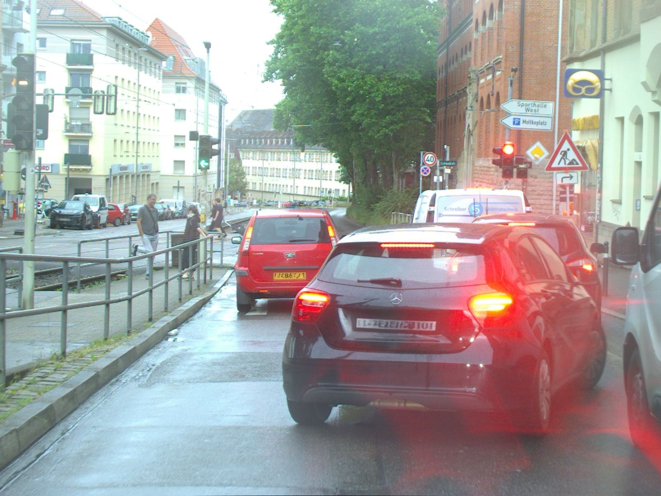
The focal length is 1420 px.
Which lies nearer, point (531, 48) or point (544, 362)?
point (544, 362)

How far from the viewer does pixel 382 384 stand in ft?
30.1

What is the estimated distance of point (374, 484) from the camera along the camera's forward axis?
26.3ft

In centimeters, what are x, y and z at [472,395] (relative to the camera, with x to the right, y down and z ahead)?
(90, 93, 896)

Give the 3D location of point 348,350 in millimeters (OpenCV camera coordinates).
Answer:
(118, 652, 9060)

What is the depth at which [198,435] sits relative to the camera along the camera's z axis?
31.2ft

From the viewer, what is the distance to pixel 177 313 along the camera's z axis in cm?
1981

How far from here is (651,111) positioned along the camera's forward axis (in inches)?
1209

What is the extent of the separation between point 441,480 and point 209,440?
1.59 m

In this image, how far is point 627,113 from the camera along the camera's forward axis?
3292cm

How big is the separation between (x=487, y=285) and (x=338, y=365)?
1090mm

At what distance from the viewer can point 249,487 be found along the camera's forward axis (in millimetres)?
7794

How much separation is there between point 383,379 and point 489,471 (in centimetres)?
90

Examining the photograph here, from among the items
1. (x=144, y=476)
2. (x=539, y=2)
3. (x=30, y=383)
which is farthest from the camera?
(x=539, y=2)

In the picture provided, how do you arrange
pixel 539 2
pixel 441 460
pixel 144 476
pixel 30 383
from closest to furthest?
pixel 144 476
pixel 441 460
pixel 30 383
pixel 539 2

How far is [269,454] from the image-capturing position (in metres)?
8.82

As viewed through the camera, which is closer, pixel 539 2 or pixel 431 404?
pixel 431 404

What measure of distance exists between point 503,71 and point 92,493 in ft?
193

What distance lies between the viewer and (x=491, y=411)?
29.2 ft

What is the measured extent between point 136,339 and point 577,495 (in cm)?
830

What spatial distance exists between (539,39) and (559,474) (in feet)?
172

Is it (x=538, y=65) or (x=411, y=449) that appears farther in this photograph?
(x=538, y=65)

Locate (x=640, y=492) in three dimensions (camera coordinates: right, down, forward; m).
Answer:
(1.68, 1.32, 7.71)
